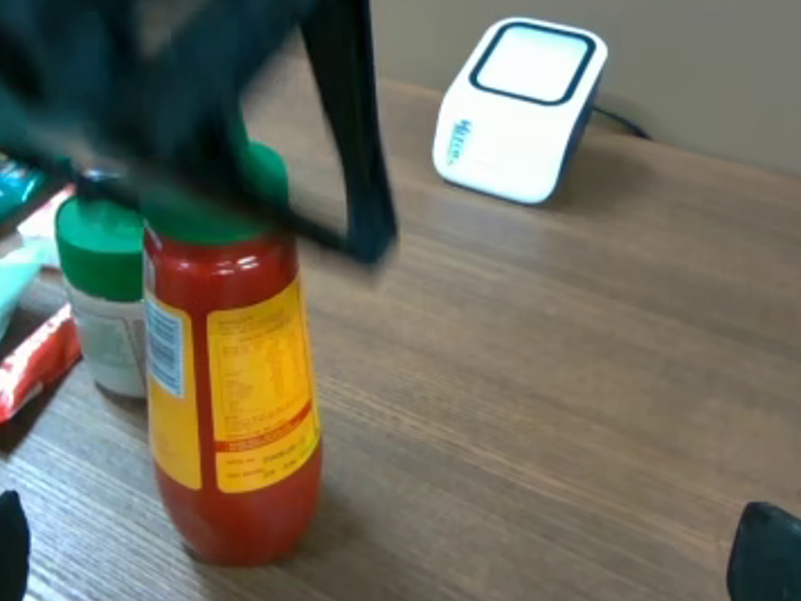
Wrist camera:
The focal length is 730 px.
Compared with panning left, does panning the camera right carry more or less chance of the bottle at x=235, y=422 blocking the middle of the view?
less

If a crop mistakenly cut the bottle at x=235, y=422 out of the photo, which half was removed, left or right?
left

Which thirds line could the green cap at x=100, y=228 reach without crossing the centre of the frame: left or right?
left

